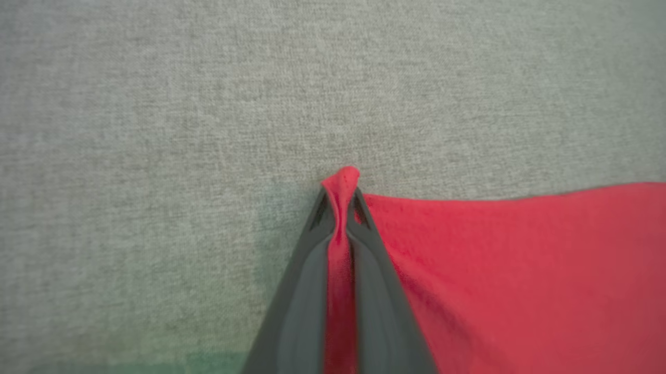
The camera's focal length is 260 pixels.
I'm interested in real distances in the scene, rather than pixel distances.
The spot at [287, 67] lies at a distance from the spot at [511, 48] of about 4in.
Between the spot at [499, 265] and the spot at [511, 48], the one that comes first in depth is the spot at [499, 265].
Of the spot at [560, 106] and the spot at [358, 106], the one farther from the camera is the spot at [560, 106].
